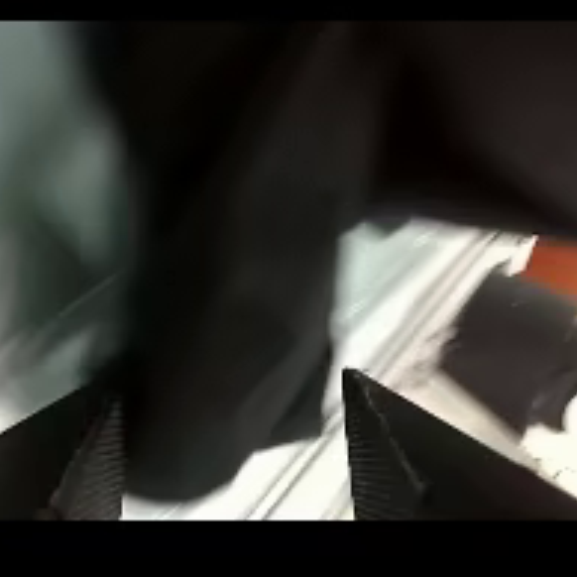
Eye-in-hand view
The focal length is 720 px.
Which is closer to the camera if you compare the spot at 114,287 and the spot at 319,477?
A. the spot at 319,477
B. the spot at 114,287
B

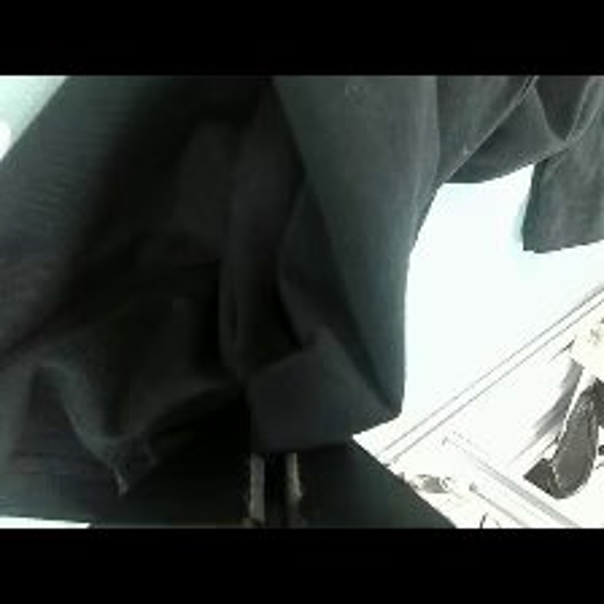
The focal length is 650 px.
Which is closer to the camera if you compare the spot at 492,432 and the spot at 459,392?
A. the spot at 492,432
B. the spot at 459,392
B

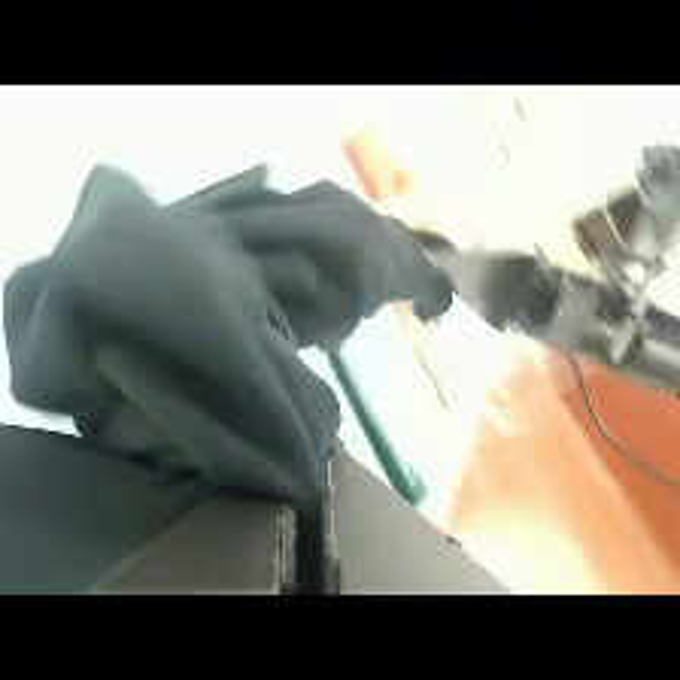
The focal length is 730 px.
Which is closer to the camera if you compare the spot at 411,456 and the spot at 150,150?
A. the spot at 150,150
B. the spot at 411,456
A

